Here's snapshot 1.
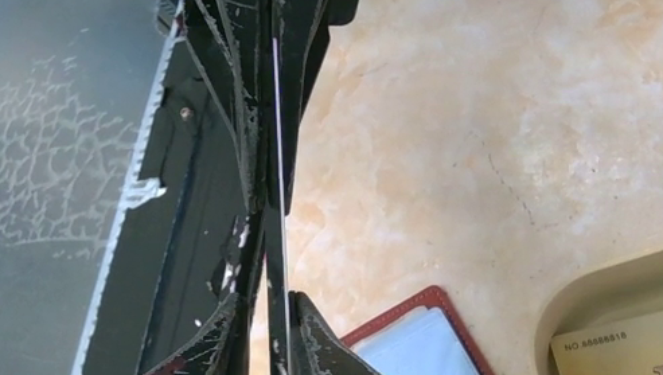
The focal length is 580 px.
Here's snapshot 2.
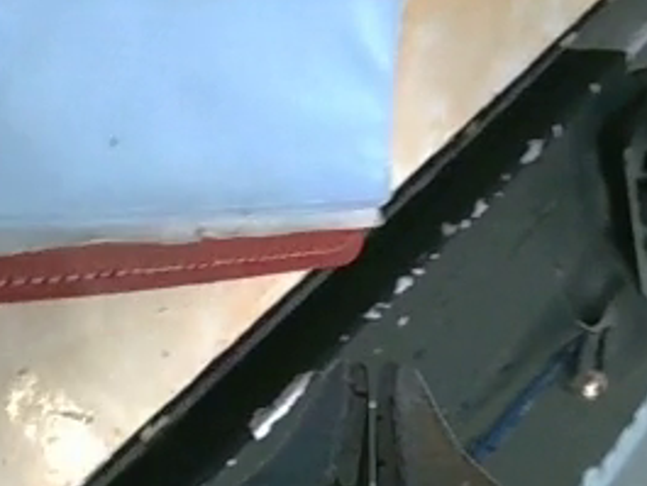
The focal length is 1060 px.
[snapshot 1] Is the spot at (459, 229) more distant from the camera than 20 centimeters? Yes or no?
Yes

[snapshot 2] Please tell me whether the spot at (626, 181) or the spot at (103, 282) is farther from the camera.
The spot at (626, 181) lies farther out.

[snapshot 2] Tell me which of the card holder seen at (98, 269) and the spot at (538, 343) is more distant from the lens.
The spot at (538, 343) is deeper.

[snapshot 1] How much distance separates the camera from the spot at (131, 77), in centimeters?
Maybe 51.0 centimeters.

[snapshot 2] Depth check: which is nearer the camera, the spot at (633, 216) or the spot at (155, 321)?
The nearer one is the spot at (155, 321).

